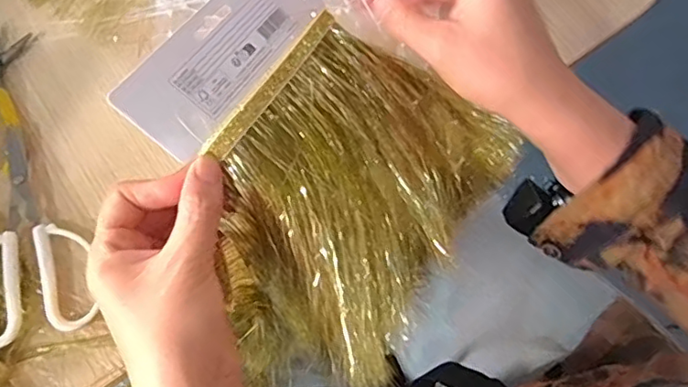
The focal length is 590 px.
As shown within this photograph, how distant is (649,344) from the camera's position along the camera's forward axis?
1.799 feet

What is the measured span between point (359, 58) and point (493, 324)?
0.31m

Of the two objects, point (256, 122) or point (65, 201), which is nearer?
point (256, 122)

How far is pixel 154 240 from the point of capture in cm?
32.3

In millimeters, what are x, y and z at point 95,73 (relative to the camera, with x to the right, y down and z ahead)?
(-184, -89, 423)

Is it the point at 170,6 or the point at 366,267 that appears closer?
the point at 366,267

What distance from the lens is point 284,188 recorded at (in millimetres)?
322

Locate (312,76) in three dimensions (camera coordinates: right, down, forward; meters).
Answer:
(-0.019, -0.071, 0.351)

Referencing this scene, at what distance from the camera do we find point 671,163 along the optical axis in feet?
1.11

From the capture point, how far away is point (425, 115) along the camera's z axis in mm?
399

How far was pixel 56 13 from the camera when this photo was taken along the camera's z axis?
0.43 meters

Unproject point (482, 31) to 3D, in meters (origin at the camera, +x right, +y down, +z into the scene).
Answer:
(0.078, -0.091, 0.327)

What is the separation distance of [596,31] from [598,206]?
0.555ft

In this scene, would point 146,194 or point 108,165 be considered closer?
point 146,194

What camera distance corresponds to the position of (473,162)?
1.352 ft

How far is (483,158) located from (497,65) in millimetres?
102

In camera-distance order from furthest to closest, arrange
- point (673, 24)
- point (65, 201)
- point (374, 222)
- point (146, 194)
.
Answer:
1. point (673, 24)
2. point (65, 201)
3. point (374, 222)
4. point (146, 194)

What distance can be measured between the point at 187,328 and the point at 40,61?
0.27m

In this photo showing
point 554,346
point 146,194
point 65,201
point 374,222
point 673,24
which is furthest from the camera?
point 673,24

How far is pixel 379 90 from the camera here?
379 millimetres

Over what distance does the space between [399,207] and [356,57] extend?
102 mm

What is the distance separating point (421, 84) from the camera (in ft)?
1.33

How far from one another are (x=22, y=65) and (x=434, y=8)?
30.3 cm
